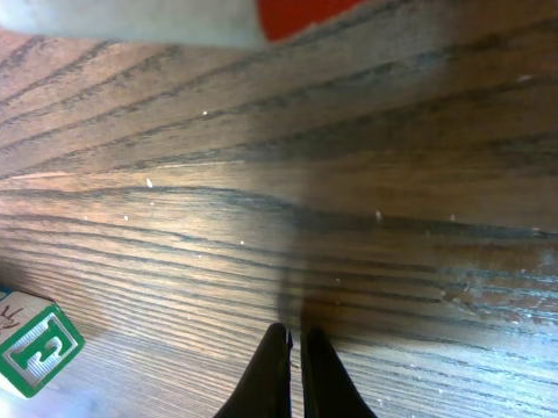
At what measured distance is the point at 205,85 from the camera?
68 mm

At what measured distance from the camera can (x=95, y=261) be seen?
131 millimetres

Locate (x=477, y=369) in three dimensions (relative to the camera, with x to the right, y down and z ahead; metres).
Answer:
(0.042, 0.034, 0.076)

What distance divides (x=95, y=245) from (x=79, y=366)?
5.43 inches

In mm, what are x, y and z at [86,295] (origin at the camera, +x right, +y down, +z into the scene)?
(-75, 34, 153)

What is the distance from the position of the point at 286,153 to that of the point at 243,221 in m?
0.02

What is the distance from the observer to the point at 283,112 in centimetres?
6.4

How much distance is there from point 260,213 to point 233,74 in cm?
2.9

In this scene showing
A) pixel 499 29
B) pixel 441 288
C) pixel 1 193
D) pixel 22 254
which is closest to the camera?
pixel 499 29

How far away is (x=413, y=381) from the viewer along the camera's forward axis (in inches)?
3.47

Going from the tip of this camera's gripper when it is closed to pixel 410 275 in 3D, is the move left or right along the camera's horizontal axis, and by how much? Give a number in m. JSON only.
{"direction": "right", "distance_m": 0.018}

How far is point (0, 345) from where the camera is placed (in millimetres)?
157

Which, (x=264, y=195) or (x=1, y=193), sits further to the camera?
(x=1, y=193)

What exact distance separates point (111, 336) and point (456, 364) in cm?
14.4

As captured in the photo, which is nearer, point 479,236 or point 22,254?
point 479,236

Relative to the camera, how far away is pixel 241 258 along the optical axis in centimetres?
9.2

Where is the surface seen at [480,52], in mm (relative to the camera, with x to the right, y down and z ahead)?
(25, -20, 45)

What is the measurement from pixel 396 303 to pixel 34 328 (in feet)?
0.53

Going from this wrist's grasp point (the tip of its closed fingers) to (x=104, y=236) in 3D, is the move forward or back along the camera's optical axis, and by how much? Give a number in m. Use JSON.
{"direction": "forward", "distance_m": 0.024}

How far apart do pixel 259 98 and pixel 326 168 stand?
1.7 cm

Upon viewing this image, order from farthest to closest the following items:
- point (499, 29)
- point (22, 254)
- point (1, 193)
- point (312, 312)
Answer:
1. point (22, 254)
2. point (1, 193)
3. point (312, 312)
4. point (499, 29)

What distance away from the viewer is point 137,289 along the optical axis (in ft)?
0.42

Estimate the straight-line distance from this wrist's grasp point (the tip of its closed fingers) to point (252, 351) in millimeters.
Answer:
28

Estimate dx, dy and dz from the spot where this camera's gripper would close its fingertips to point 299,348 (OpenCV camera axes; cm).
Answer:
(-0.1, 0.4, 0.9)

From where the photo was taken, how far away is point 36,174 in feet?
0.38

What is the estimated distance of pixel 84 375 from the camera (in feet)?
0.76

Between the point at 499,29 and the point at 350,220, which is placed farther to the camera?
the point at 350,220
